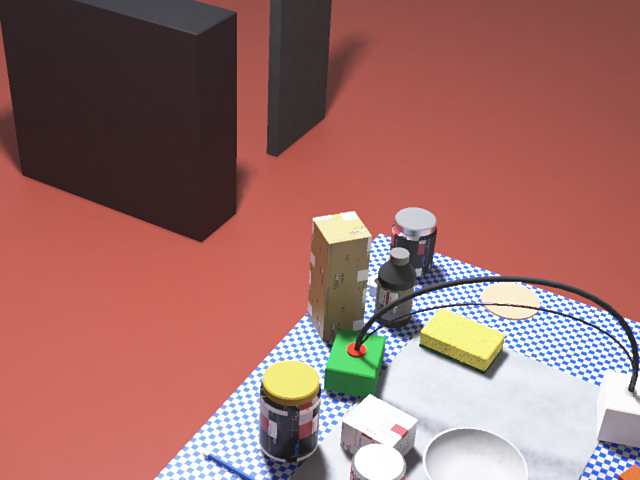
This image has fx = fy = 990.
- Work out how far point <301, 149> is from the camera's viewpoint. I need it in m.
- 3.44 meters
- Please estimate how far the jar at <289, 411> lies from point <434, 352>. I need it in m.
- 0.34 meters
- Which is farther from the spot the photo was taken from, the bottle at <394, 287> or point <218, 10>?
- point <218, 10>
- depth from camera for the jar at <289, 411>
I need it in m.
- 1.28 meters
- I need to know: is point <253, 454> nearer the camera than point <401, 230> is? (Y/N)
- Y
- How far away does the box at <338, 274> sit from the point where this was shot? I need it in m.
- 1.48 meters
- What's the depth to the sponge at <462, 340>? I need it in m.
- 1.51 meters
